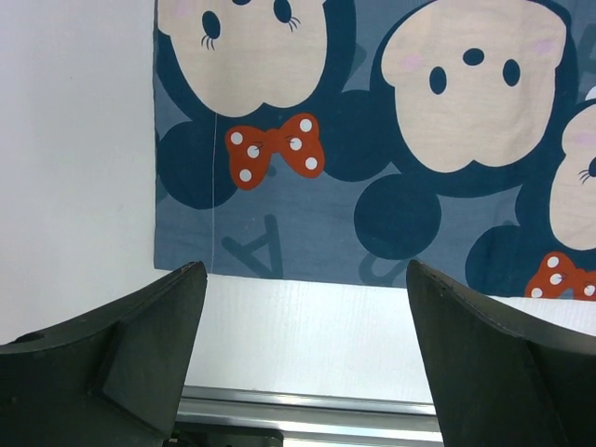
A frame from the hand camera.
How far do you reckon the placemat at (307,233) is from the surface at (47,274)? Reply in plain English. I'd say 0.229 metres.
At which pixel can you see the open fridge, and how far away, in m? I'd need a view that shows the open fridge, and this one doesn't.
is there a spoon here No
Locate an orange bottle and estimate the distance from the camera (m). I can't spot any orange bottle.
